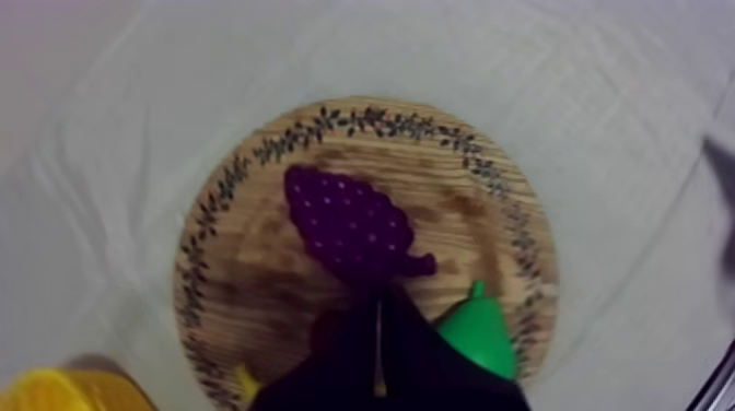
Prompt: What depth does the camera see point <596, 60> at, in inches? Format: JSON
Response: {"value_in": 14}

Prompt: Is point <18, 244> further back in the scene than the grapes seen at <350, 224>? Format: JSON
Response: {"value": true}

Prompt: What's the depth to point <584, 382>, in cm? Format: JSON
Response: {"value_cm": 32}

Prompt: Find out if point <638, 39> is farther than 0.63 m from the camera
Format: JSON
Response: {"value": false}

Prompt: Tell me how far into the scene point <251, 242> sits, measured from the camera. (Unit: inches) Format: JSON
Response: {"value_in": 14}

